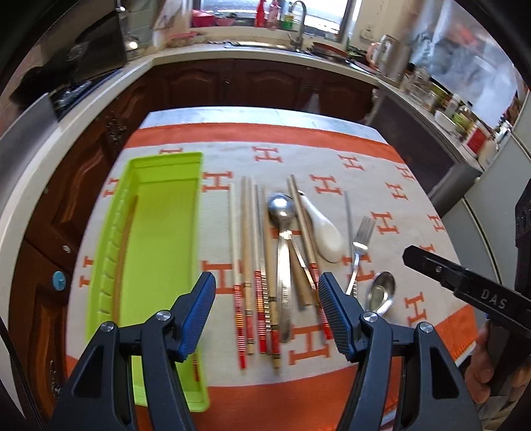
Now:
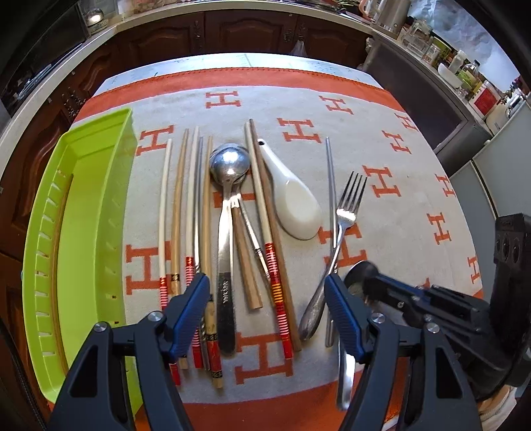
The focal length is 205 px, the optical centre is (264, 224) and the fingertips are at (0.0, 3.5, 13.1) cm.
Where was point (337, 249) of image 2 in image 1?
[355, 269]
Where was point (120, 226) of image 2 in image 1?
[198, 246]
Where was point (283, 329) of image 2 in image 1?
[324, 319]
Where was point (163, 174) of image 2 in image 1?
[230, 210]
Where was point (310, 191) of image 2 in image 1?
[337, 230]
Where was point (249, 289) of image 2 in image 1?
[300, 294]
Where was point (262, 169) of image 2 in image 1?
[304, 213]
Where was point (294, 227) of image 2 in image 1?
[327, 254]
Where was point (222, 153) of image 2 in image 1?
[275, 200]
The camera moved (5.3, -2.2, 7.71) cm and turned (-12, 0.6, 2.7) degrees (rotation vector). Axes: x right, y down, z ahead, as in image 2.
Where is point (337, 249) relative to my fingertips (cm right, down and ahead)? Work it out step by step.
In image 1: (355, 269)
Lens distortion: too large to triangulate
Estimated depth: about 17.4 cm
Right of the camera: about 6.5 cm
Down from the camera: about 2.2 cm
From the fingertips = (right, down, depth) - fingertips = (6.5, 2.2, 17.4) - (0.0, 3.5, 13.1) = (6.5, -1.3, 4.3) cm
Is that point where the fingertips would close? no
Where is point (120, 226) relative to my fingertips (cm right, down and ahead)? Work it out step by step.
In image 1: (198, 246)
Lens distortion: too large to triangulate
Estimated depth: about 15.6 cm
Right of the camera: about -13.4 cm
Down from the camera: about 0.2 cm
From the fingertips = (right, down, depth) - fingertips = (-13.4, 0.2, 15.6) - (0.0, 3.5, 13.1) = (-13.4, -3.3, 2.5) cm
Is that point where the fingertips would close? no
